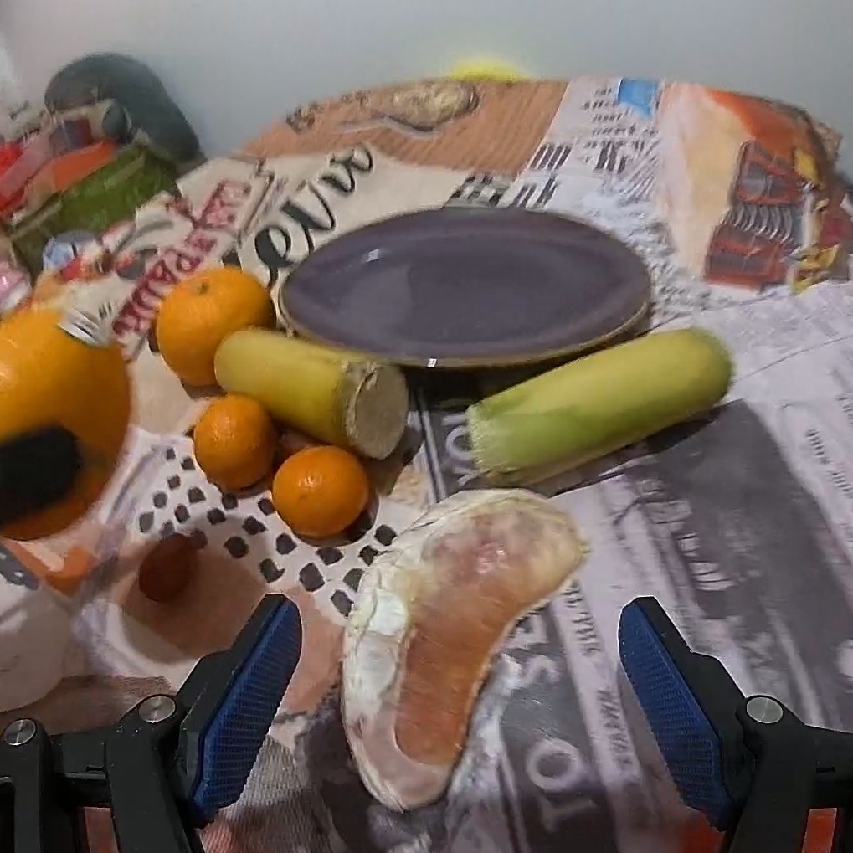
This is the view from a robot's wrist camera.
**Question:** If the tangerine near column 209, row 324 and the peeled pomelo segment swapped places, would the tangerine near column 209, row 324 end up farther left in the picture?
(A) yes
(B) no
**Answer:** B

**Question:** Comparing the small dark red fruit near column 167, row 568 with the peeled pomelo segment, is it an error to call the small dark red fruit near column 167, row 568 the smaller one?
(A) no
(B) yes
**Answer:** A

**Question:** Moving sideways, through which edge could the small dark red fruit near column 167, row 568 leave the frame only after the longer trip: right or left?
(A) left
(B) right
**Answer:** B

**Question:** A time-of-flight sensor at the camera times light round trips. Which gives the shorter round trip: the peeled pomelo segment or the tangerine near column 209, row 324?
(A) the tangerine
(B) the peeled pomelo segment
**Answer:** B

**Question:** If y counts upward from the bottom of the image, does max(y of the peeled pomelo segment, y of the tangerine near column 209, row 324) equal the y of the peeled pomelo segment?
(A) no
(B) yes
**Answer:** A

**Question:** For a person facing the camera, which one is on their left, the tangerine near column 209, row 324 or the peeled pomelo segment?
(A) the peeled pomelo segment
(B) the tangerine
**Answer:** A

